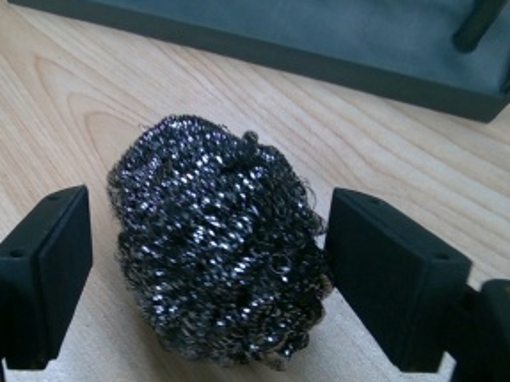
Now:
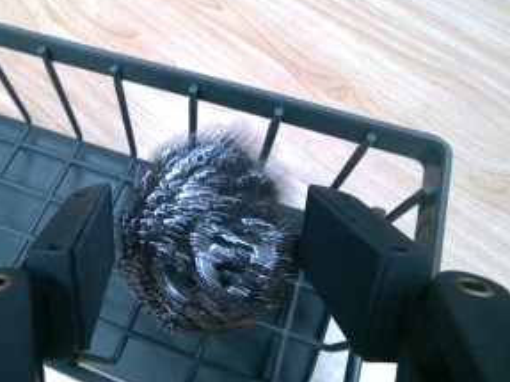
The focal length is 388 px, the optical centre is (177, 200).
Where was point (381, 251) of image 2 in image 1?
on the gripper
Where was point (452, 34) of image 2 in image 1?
out of view
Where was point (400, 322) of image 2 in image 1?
on the gripper
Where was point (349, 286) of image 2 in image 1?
on the gripper
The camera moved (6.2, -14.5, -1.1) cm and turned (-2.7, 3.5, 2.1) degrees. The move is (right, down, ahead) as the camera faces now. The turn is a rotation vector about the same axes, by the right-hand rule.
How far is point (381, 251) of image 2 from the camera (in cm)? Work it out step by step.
In image 1: it moves with the camera, so can't triangulate
Depth by eye: about 7.0 cm
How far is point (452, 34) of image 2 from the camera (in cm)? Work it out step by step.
In image 1: out of view, so can't triangulate
Depth by eye: about 25.9 cm
